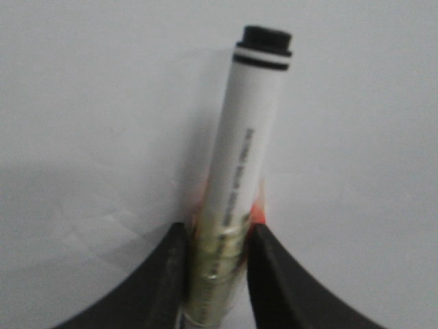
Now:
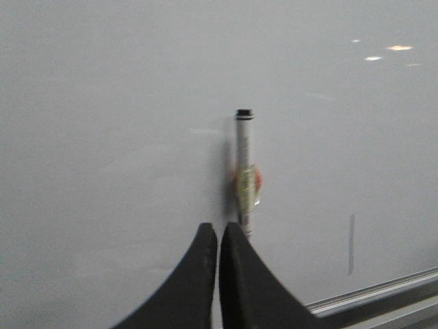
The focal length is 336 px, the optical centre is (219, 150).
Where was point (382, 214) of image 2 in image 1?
out of view
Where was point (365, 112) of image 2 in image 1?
out of view
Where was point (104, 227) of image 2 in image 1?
out of view
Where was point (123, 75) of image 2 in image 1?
out of view
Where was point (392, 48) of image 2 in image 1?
out of view
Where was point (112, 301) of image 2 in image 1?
out of view
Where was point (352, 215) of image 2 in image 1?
out of view
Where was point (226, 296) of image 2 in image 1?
on the gripper
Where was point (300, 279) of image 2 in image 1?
out of view
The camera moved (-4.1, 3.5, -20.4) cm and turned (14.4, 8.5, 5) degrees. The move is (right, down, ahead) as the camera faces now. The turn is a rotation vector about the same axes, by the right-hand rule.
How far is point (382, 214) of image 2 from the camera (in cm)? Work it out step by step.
Same point in image 1: out of view, so can't triangulate
Estimated depth ≈ 41.0 cm
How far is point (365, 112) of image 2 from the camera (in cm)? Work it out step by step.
Same point in image 1: out of view, so can't triangulate
Estimated depth ≈ 37.3 cm
